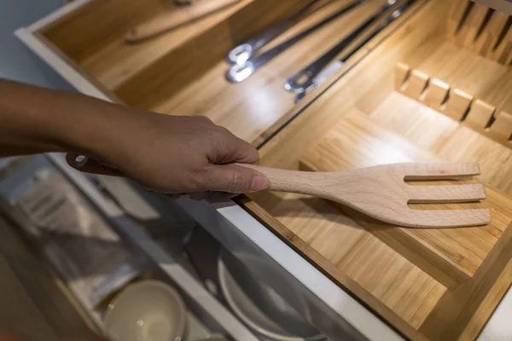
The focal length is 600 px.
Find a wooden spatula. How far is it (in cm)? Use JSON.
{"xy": [370, 191], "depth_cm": 43.4}
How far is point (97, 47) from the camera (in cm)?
55.6
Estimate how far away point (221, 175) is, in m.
0.390
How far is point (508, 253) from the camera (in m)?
0.403
